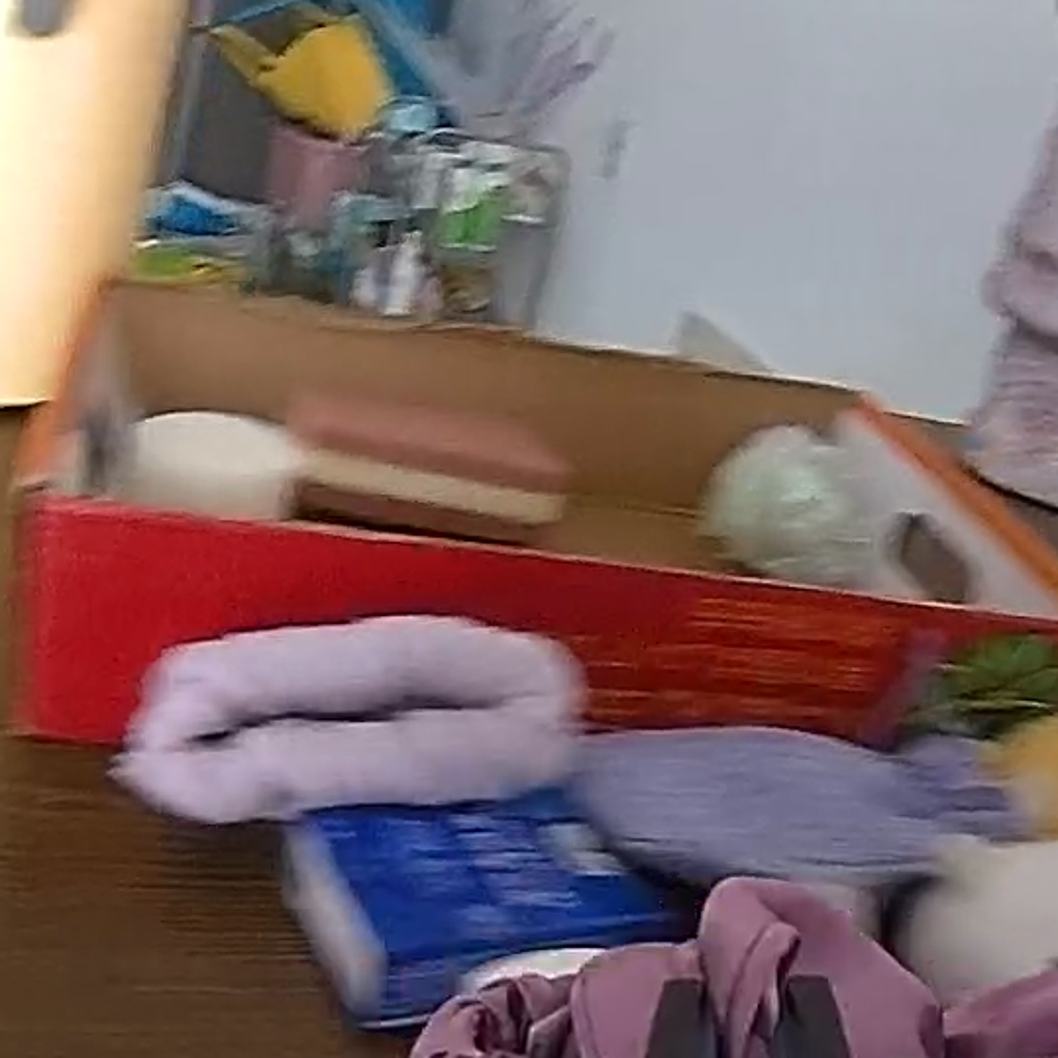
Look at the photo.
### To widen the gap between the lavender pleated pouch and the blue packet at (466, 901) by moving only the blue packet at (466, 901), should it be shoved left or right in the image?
left

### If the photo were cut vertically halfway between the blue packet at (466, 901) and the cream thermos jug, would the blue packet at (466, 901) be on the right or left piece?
right

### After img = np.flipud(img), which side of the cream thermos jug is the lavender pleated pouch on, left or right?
right

